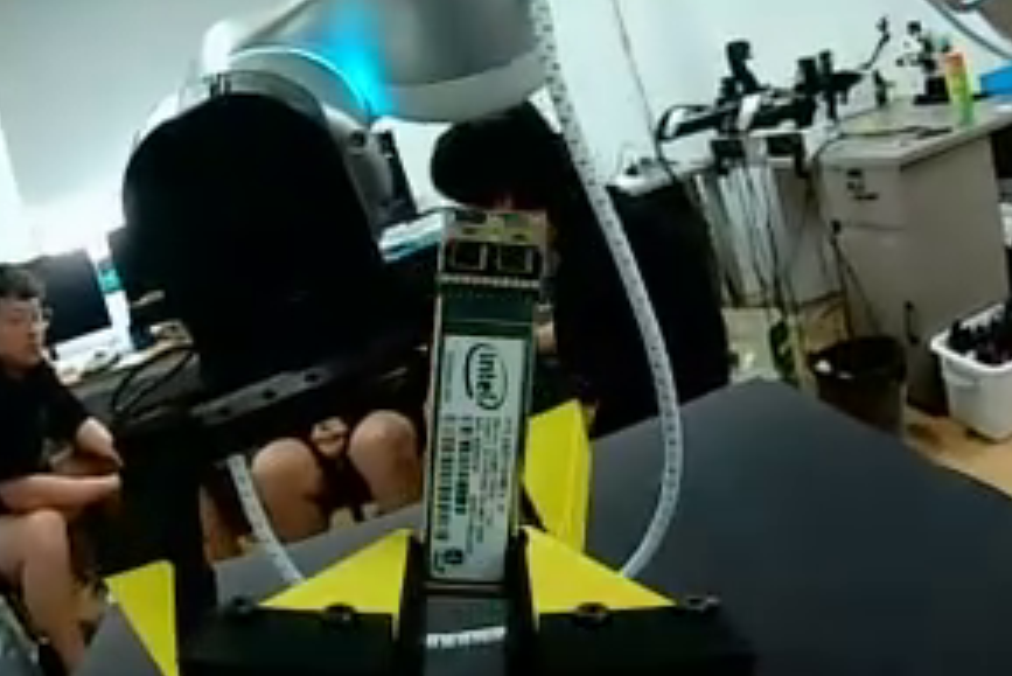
Tell me how far into the scene the slim green-and-silver optical module @ x=481, y=401 sits, measured from the camera.
The slim green-and-silver optical module @ x=481, y=401 appears at a camera distance of 4.0 inches.
In the real world, how wide is the slim green-and-silver optical module @ x=481, y=401?
Side to side, the width of the slim green-and-silver optical module @ x=481, y=401 is about 0.5 inches.
What's the end-to-end length of the slim green-and-silver optical module @ x=481, y=401?
The physical length of the slim green-and-silver optical module @ x=481, y=401 comes to roughly 2.2 inches.
